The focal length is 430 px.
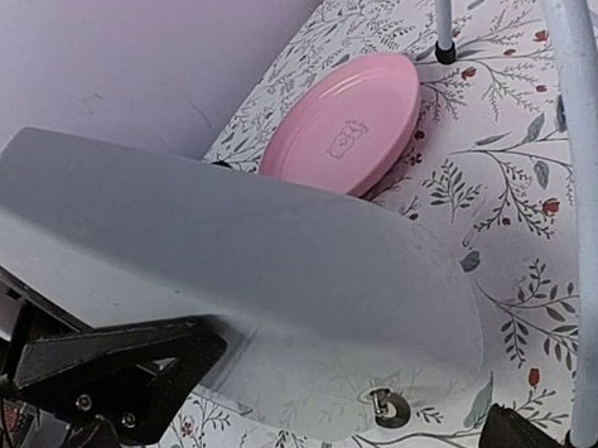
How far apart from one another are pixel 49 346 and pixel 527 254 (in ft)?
0.79

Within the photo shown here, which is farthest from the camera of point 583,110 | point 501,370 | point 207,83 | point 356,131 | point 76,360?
point 207,83

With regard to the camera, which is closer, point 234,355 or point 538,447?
point 538,447

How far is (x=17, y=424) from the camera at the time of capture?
726mm

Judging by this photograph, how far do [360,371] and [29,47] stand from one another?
70.6cm

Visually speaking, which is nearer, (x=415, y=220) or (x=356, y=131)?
(x=415, y=220)

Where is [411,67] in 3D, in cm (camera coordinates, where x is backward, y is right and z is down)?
(-35.7, 10.0, -13.9)

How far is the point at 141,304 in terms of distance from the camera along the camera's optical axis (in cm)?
12.2

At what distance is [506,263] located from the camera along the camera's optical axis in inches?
9.23

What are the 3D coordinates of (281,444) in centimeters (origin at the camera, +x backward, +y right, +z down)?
(-27.9, -1.2, 15.7)

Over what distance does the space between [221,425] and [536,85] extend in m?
0.37

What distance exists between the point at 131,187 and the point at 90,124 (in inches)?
24.76

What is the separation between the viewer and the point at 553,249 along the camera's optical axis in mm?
215

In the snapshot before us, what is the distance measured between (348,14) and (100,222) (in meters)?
0.59

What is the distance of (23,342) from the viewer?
15.1cm

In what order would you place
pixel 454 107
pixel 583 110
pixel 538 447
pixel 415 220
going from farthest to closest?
pixel 454 107 → pixel 415 220 → pixel 583 110 → pixel 538 447

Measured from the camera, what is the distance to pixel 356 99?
0.44m

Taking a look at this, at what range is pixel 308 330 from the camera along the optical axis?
134 mm

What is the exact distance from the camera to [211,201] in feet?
0.45

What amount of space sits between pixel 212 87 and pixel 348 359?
689 millimetres

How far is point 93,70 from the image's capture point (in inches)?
24.88

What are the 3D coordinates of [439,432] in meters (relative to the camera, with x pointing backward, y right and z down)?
(-0.209, 0.077, 0.114)

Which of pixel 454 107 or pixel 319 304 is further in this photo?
pixel 454 107
